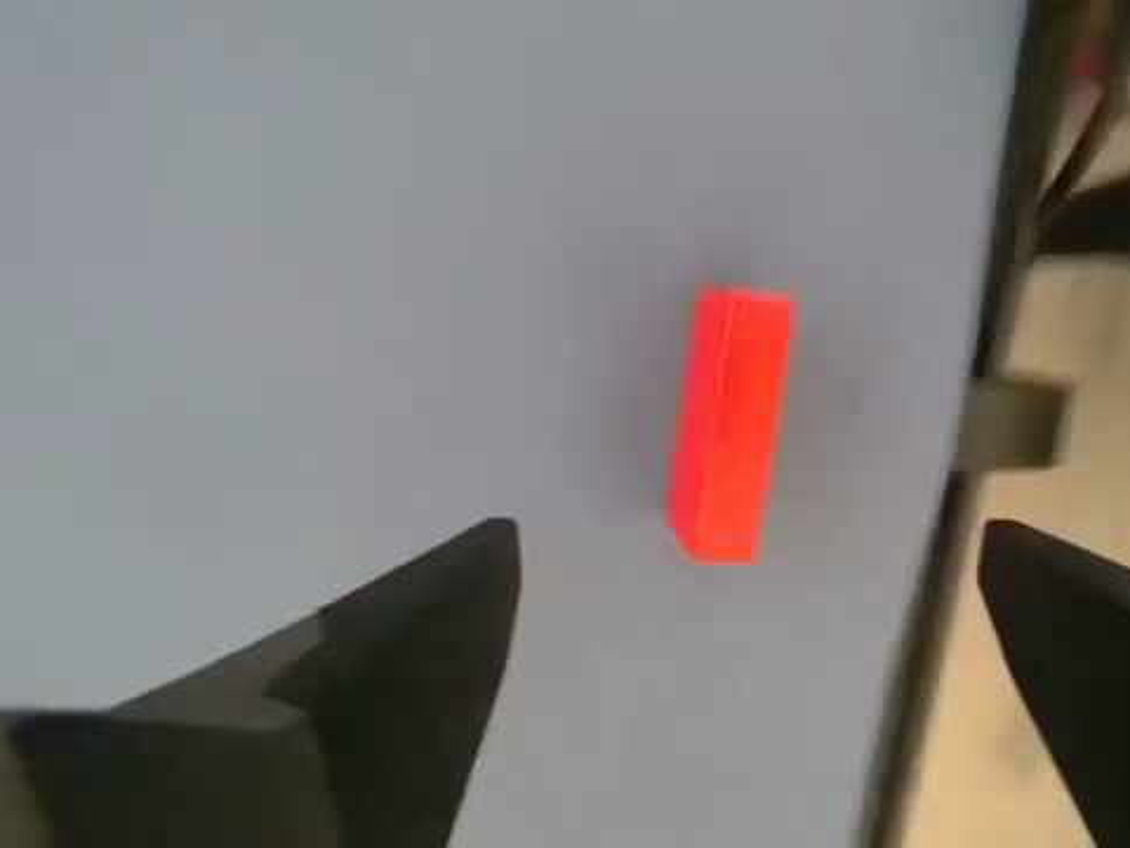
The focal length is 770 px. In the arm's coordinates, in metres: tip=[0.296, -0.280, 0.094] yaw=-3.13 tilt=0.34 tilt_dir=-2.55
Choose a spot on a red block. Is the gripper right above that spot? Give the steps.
Red block: pixel (730, 425)
Spot straight below the gripper: (623, 451)
Error right in the image: about 0.021 m
Error up in the image: about 0.009 m
Image right, in the arm's axes = (cos(yaw), sin(yaw)) = (cos(-3.13), sin(-3.13)) = (-1.000, -0.012)
Image up, in the arm's axes = (-sin(yaw), cos(yaw)) = (0.012, -1.000)
Move = error right * image right + error up * image up = 0.021 * (-1.000, -0.012) + 0.009 * (0.012, -1.000) = (-0.021, -0.009) m
Goal = tip + move = (0.296, -0.280) + (-0.021, -0.009) = (0.275, -0.289) m
Distance to move = sqrt((-0.021)^2 + (-0.009)^2) = 0.023 m
Lined up (within 0.02 m)? 0.023 >= 0.02, so no
